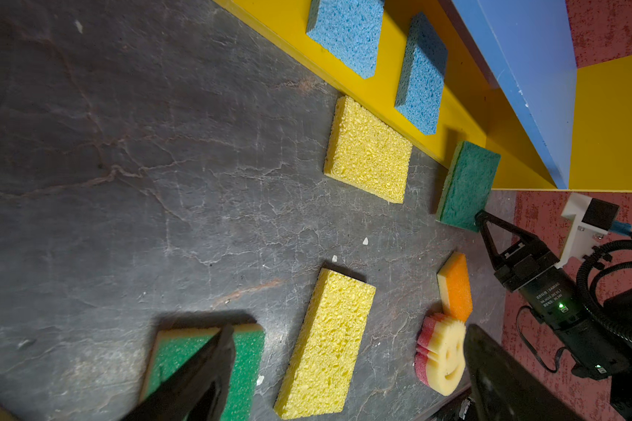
Q1. Relative to the gripper's current aim, how far over and up or down is the blue sponge at 348,2? (Unit: mm) Count right and up as positive.
A1. +3, +136

Q2. left or right for the board sponge at 321,368
A2. left

Q3. Which way is the green sponge at 473,166, left or right of the gripper jaws?
A3. right

Q4. How far should I advance the hand so its fingertips are level with the board sponge at 321,368? (Unit: mm)
A4. 82

Q5. Depth to the blue sponge at 348,2, please. (Unit: mm)
A5. 228

